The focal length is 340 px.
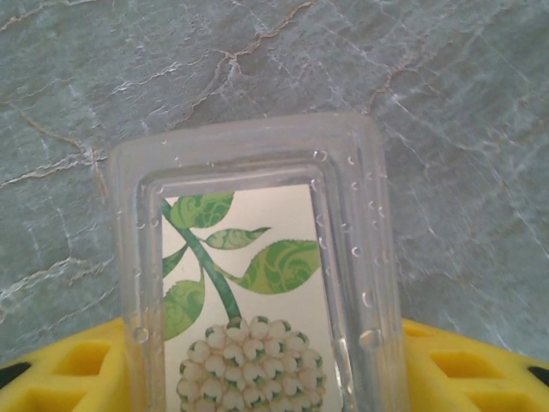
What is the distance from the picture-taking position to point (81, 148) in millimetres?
135

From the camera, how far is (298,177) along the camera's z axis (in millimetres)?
67

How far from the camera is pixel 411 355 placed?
6.8cm

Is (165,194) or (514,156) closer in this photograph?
(165,194)

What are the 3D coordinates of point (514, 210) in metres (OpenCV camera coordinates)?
(0.084, 0.003, 0.119)

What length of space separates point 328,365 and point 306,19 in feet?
0.416

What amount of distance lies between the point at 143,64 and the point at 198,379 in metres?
0.124

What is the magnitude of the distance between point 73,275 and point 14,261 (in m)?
0.026

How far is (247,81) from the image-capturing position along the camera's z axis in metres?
0.133

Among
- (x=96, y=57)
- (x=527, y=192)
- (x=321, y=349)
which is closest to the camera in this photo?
(x=321, y=349)

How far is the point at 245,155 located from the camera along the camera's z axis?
0.223 feet

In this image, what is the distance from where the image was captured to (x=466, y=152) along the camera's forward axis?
0.123 metres

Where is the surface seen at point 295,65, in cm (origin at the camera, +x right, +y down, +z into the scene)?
(0.7, -5.4, 13.2)

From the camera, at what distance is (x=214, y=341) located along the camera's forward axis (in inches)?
2.51

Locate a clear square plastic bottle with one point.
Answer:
(258, 257)

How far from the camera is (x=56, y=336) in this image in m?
0.125

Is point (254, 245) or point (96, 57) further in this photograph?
point (96, 57)

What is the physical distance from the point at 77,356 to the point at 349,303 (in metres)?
0.056
